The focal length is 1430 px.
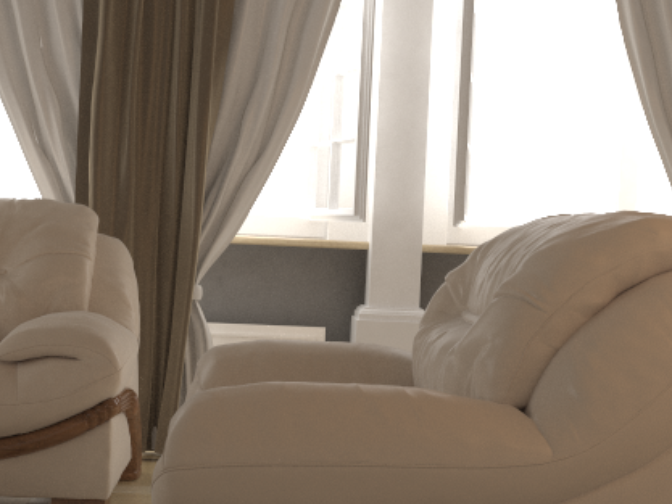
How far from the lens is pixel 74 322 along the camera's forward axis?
3.95m

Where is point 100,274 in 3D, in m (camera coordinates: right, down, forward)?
(-0.74, 0.07, 4.56)

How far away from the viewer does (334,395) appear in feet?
8.01

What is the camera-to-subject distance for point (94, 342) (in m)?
3.87

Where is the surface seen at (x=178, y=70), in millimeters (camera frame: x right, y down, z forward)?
(-564, -653, 5155)

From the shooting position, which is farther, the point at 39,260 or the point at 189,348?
the point at 189,348

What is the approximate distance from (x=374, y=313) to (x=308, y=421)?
10.6 feet

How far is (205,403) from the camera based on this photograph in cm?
242

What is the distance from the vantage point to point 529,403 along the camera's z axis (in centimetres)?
253

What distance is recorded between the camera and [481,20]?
6.14 metres

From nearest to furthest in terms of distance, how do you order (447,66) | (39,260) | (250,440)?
(250,440)
(39,260)
(447,66)

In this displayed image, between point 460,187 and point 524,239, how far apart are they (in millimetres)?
2491

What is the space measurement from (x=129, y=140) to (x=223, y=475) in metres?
2.93

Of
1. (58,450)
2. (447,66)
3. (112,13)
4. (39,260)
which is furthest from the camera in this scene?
(447,66)

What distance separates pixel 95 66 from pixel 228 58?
1.57 feet

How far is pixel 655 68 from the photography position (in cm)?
533

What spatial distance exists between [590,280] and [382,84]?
3.19m

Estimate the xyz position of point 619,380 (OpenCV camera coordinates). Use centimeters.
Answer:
(48, 22, 241)

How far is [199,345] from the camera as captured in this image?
524cm

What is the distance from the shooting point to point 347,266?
6.00m

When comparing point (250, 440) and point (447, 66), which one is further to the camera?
point (447, 66)

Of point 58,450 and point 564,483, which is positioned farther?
point 58,450

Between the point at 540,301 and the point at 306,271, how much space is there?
138 inches
